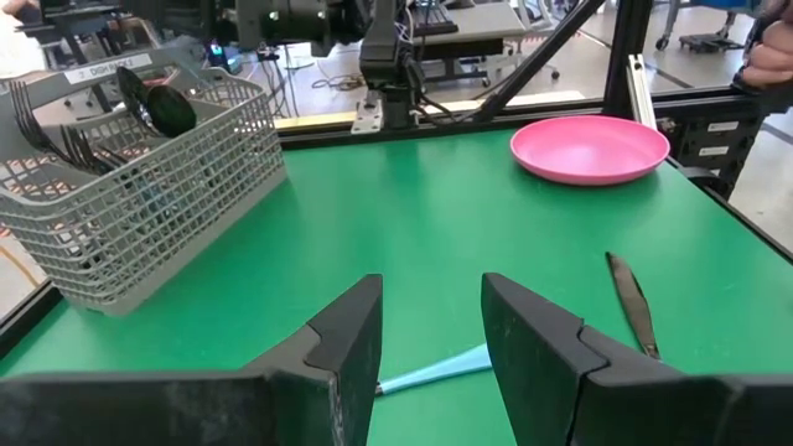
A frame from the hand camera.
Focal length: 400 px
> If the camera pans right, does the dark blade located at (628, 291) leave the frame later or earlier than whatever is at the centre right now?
later
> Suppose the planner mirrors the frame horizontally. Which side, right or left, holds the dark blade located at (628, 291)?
left
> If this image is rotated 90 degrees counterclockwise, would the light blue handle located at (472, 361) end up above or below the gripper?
above
